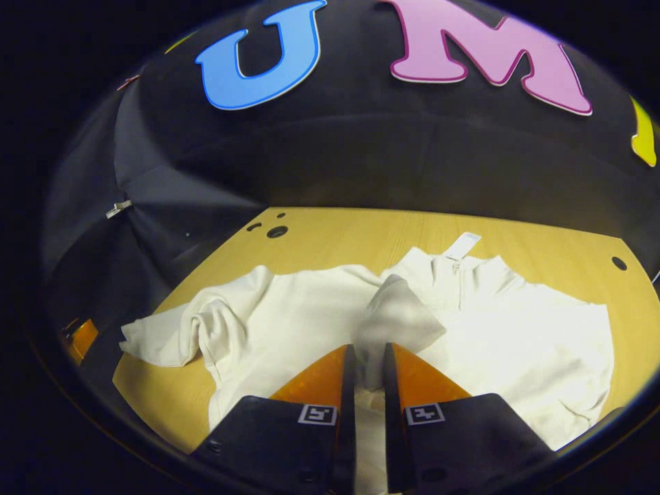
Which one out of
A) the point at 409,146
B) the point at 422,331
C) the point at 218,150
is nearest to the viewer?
the point at 422,331

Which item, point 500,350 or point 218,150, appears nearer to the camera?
point 500,350

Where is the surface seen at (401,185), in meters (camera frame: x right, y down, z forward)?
(0.149, -0.152, 0.436)

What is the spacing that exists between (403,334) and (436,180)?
37.3 cm

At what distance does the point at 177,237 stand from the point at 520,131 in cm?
95.8

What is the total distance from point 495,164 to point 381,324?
0.396 metres

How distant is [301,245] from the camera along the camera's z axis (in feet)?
1.525

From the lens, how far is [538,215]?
1.131 ft

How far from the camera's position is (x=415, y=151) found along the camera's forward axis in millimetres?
355

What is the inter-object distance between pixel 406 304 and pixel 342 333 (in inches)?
4.47

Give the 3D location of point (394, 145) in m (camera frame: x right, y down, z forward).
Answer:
(0.112, -0.218, 0.360)

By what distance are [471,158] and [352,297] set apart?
354 mm

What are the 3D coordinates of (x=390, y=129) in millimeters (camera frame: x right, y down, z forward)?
(99, -241, 334)

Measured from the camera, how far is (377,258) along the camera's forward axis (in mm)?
384

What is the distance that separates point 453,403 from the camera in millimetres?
54

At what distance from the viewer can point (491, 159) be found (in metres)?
0.300

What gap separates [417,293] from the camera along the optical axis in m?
0.283

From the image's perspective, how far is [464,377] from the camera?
0.161m

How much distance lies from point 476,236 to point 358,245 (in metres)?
0.246

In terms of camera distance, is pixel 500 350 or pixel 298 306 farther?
pixel 298 306

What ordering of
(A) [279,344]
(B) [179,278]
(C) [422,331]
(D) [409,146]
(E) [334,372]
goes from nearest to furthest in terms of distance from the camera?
1. (E) [334,372]
2. (C) [422,331]
3. (A) [279,344]
4. (D) [409,146]
5. (B) [179,278]

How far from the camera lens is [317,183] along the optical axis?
1.641ft

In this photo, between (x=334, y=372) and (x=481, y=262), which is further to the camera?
(x=481, y=262)
